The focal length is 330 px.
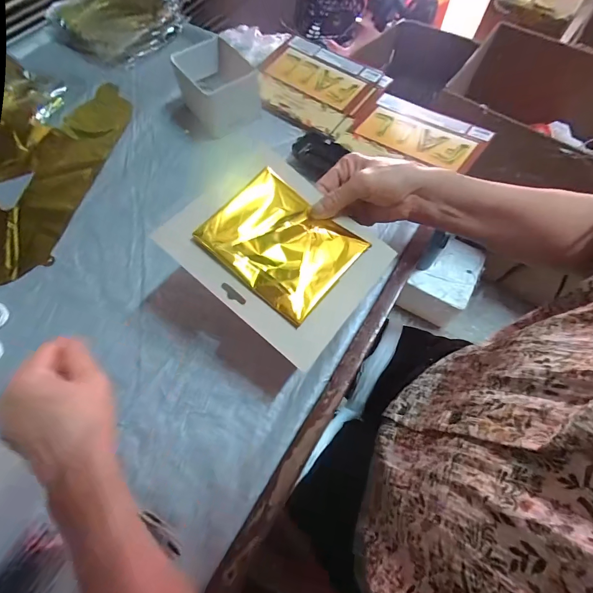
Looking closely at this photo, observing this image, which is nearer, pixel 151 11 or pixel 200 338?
pixel 200 338

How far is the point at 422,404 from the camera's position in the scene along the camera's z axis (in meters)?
0.360

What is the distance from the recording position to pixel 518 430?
226 millimetres

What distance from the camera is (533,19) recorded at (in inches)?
39.21

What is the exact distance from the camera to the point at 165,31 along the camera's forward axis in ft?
2.009

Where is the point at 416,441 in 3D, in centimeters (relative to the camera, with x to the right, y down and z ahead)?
(11.2, 13.5, 32.3)

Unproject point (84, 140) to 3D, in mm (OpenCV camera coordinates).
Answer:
(-357, -263, 532)

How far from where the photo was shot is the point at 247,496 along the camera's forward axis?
12.91 inches

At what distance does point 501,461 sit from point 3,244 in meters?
0.617

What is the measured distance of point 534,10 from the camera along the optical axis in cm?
101.6

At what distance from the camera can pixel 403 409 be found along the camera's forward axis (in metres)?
0.373

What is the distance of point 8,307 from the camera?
40.9cm

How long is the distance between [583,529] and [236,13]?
1.303m

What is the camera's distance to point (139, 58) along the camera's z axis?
0.596 m

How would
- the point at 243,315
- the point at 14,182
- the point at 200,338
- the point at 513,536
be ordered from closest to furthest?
the point at 513,536, the point at 243,315, the point at 200,338, the point at 14,182

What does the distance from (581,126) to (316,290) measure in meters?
1.528

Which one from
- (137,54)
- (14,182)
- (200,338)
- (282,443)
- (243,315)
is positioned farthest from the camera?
(137,54)

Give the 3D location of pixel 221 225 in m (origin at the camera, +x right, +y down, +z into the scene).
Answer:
(-0.074, -0.070, 0.321)

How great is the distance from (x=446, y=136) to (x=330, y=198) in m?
0.282

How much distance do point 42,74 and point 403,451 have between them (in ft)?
2.687

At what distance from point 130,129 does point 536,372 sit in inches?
24.74

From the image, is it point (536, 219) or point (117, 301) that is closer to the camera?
point (536, 219)

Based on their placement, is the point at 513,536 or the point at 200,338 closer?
the point at 513,536
